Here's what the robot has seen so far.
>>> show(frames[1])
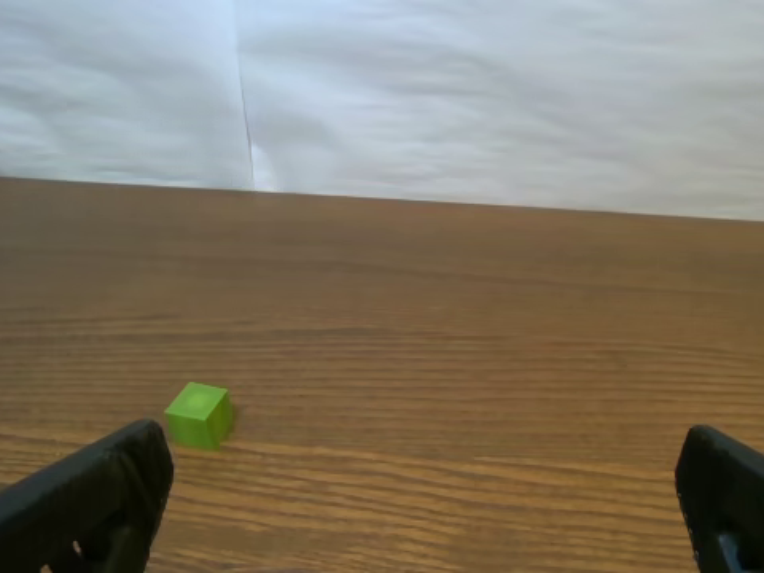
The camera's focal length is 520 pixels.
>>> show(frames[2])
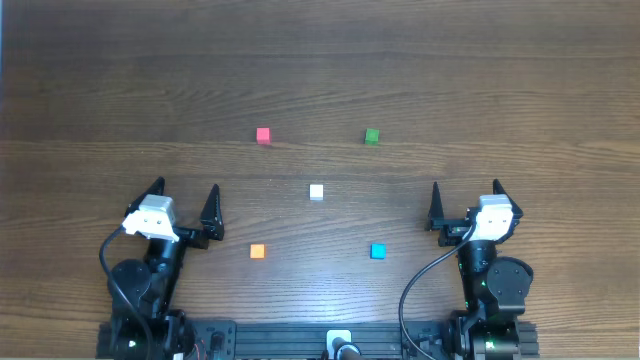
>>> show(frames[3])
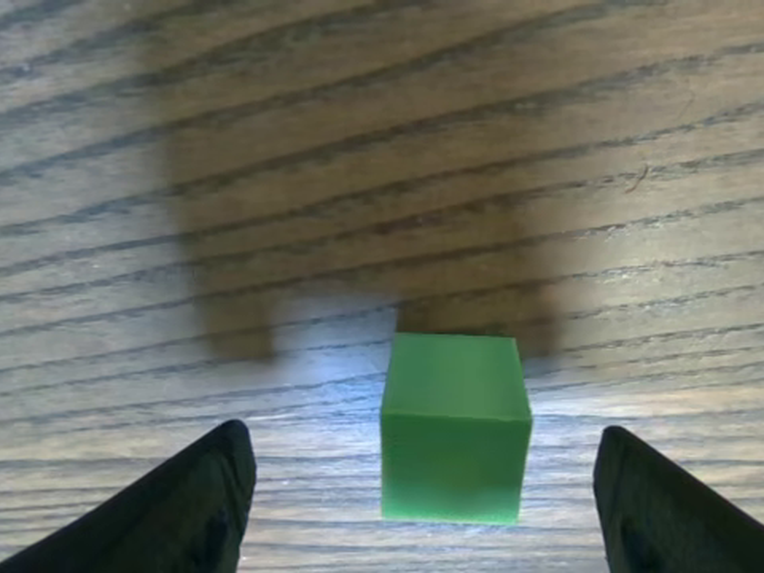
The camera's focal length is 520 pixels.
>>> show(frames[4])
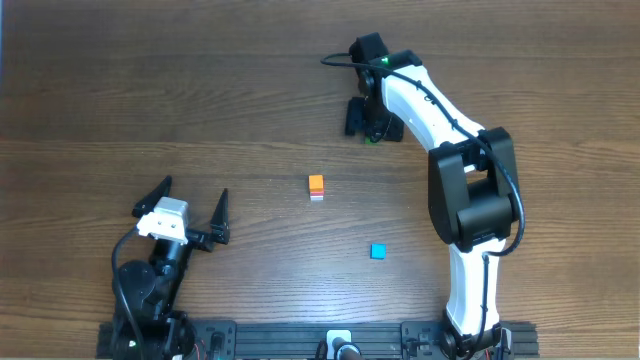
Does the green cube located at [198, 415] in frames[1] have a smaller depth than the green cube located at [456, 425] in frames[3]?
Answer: No
